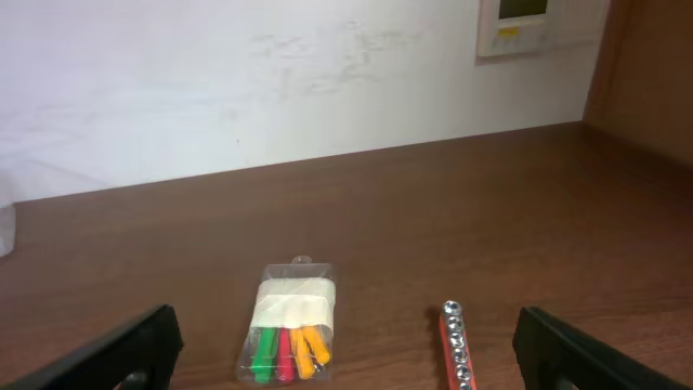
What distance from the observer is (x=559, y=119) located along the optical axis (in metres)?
0.673

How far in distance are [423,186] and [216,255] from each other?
296 millimetres

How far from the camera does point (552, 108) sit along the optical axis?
2.164 ft

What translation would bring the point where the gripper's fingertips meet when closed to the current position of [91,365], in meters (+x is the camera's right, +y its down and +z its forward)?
(-0.046, -0.003, -0.030)

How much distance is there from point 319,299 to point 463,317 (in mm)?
127

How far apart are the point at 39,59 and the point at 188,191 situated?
271 mm

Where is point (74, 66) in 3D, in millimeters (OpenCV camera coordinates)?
(-391, -185, 505)

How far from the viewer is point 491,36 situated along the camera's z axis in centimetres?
57.4

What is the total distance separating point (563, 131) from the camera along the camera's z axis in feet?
2.117

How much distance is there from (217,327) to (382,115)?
1.420 feet

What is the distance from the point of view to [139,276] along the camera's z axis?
15.38 inches

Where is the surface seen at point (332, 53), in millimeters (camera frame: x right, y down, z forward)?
(-16, -220, 552)

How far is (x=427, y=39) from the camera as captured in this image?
0.563m

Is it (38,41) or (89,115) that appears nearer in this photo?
(38,41)

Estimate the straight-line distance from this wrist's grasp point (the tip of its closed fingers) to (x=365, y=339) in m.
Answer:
0.219

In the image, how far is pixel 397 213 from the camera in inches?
17.92

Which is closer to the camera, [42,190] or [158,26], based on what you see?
[158,26]

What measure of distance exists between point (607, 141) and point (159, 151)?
760mm

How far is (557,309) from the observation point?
305mm

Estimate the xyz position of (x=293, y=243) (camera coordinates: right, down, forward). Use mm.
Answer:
(-59, 59, 420)

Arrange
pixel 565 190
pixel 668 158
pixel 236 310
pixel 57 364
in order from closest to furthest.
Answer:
pixel 57 364, pixel 236 310, pixel 565 190, pixel 668 158

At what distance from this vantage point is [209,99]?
1.824ft

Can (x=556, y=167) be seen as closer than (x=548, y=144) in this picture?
Yes

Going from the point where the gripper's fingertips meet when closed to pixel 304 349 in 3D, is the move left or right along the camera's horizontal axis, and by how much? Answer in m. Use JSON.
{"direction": "left", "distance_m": 0.029}

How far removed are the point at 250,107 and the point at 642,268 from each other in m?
0.544

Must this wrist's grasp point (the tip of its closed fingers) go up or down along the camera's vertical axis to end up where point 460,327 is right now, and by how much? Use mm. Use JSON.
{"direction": "down", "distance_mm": 70}

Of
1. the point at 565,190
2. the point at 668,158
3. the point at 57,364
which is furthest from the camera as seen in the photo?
the point at 668,158
